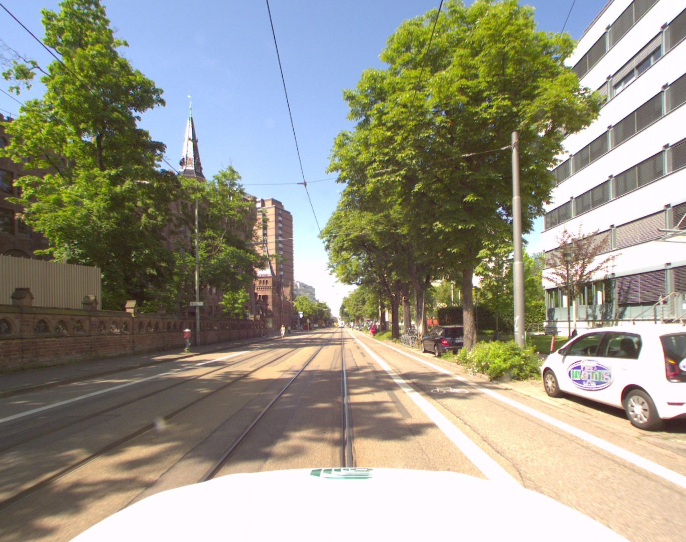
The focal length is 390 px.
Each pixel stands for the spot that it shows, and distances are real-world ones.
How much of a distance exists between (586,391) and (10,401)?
12.0m

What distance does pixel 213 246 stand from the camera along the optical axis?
41963mm

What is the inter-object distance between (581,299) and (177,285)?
32.2 meters

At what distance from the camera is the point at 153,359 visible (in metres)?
18.2

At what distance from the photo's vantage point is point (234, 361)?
1629 centimetres

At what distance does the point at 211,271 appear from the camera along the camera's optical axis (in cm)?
3226

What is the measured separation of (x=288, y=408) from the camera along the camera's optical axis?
675cm

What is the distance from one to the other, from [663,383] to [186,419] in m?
7.00

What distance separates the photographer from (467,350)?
13361 millimetres

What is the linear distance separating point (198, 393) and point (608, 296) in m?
26.4

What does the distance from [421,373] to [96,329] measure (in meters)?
14.4

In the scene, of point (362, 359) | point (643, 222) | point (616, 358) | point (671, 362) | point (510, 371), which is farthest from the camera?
point (643, 222)

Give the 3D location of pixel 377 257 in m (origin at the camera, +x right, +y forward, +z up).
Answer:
(2.62, 30.31, 0.90)

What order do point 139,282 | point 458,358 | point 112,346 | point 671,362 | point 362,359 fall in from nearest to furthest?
point 671,362, point 458,358, point 362,359, point 112,346, point 139,282

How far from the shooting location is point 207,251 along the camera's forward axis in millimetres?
36587

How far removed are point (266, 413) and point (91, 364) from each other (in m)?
12.6

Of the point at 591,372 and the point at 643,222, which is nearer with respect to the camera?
the point at 591,372

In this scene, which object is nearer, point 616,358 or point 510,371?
point 616,358

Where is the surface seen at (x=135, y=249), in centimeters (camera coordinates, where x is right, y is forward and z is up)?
(-1165, 2174, 110)

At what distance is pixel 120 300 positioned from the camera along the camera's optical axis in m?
22.3

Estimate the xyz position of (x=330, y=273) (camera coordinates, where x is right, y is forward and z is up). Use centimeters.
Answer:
(-161, 4618, -37)

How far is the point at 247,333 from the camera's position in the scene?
43865 mm

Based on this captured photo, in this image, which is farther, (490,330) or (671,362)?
(490,330)
